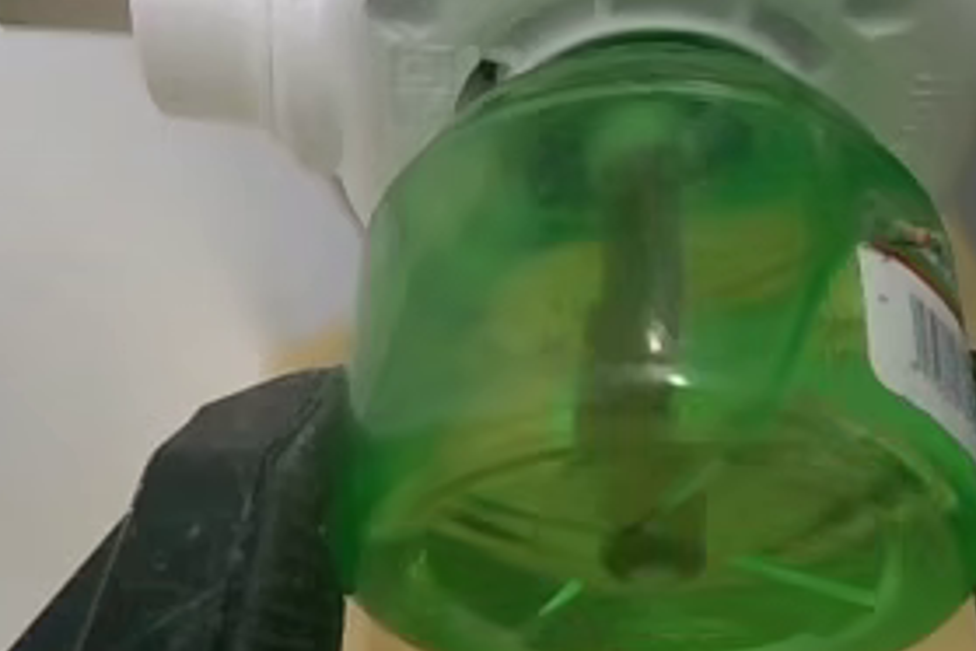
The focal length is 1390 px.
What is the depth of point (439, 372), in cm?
8.4
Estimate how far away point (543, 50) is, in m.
0.092
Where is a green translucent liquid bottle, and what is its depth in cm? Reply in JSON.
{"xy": [666, 446], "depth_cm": 7.8}
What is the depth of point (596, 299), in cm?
8.2
